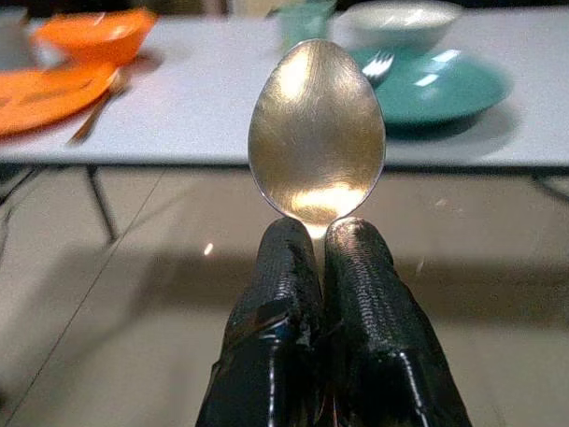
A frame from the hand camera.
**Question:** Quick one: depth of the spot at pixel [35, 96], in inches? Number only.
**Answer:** 19.0

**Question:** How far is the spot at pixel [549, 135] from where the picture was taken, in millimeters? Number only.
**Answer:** 350

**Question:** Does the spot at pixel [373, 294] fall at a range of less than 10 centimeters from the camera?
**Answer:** Yes

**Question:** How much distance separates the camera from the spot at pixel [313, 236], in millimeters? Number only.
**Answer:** 110

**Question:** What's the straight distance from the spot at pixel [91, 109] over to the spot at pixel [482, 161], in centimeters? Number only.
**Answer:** 42.0

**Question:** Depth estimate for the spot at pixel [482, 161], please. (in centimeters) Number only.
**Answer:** 32.2

